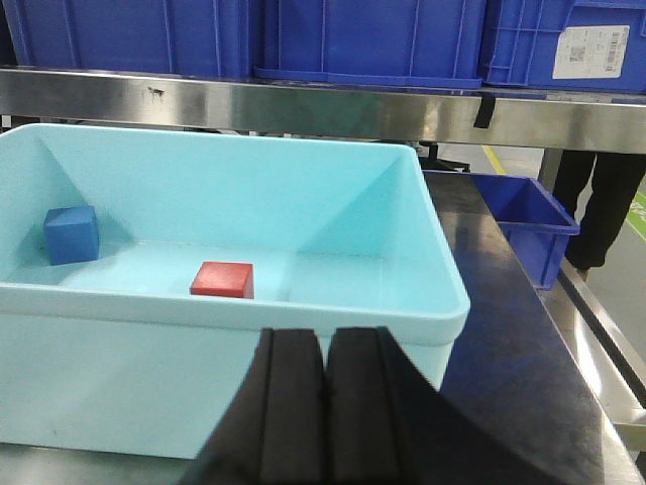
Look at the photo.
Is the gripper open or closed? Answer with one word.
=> Closed
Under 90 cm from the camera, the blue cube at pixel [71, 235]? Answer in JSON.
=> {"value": true}
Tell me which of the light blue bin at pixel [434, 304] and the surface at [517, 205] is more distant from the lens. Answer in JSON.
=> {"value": "surface at [517, 205]"}
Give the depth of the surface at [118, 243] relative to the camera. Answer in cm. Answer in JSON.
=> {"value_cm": 43.5}
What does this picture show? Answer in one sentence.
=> A dark gripper is in front of a light blue bin holding a blue cube and a red cube, with deep blue bins and metal rails in the background.
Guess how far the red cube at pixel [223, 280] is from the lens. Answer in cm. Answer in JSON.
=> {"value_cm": 30.4}
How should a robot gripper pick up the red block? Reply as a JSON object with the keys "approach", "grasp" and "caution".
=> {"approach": "from above, with the jaws open", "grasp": "two opposite sides of the block", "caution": "avoid hitting the walls of the bin"}
